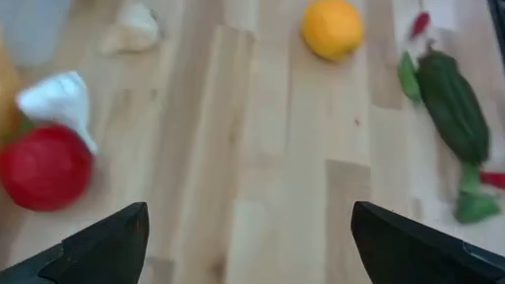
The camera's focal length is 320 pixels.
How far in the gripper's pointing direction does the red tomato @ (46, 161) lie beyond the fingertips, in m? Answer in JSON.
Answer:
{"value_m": 0.114}
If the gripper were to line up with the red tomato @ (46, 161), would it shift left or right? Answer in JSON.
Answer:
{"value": "left"}
